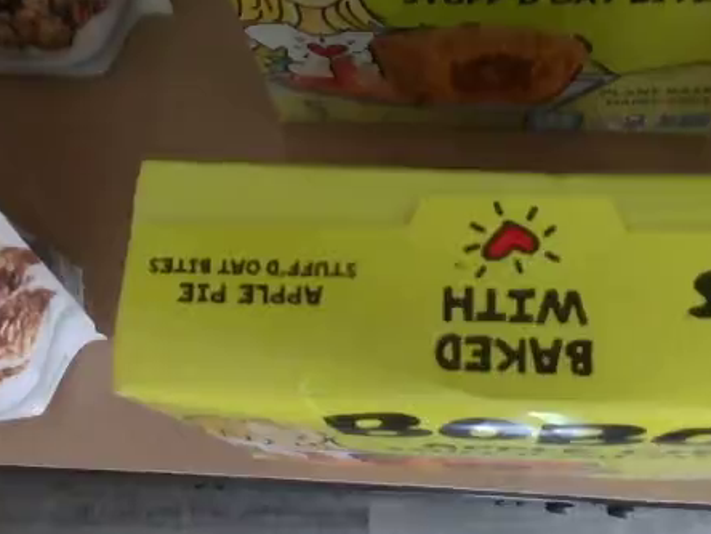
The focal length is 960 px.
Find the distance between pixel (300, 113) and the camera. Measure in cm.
~34.4 centimeters
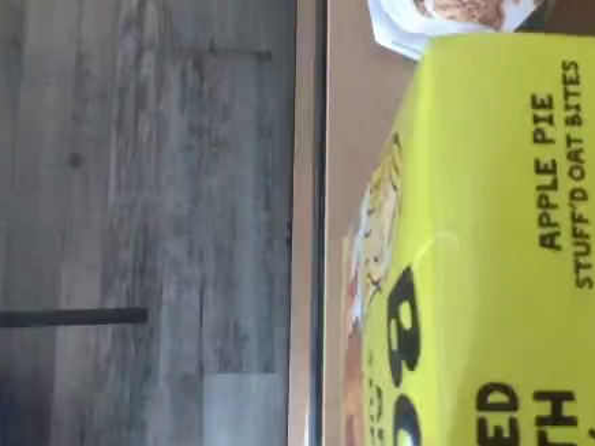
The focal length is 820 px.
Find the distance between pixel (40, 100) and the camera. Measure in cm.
~108.0 centimeters
